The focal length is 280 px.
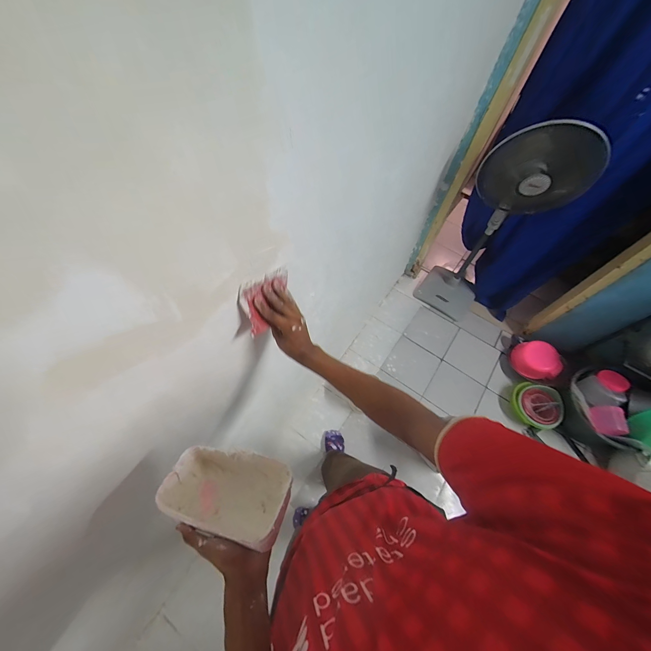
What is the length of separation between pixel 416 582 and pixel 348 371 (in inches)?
13.53

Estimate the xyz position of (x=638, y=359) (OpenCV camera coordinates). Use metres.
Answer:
(1.521, 0.167, 1.372)

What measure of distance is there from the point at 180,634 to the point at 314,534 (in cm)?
124.9

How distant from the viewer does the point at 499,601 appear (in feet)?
0.603

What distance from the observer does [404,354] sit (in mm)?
1787

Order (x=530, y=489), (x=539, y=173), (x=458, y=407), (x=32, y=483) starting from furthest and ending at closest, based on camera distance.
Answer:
1. (x=458, y=407)
2. (x=539, y=173)
3. (x=32, y=483)
4. (x=530, y=489)

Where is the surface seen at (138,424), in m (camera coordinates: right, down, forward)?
(-0.309, 0.164, 0.468)

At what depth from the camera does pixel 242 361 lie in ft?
2.077

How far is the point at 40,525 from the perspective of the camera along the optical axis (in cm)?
38.4

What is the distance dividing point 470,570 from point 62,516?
532 millimetres

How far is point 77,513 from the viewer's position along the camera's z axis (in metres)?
0.424

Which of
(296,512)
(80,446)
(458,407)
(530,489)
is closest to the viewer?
(530,489)

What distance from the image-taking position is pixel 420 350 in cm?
184.5

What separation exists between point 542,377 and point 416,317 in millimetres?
821

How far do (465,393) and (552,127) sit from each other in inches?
52.30

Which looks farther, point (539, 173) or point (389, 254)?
point (389, 254)

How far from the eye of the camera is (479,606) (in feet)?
0.616

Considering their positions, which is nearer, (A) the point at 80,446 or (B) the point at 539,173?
(A) the point at 80,446

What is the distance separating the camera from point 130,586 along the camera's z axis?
109.8 cm

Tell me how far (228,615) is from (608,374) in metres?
1.923

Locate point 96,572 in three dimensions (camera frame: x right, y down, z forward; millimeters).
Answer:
(-831, 897, 1024)

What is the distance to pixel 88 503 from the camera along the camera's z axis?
434mm

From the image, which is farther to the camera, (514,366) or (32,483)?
(514,366)
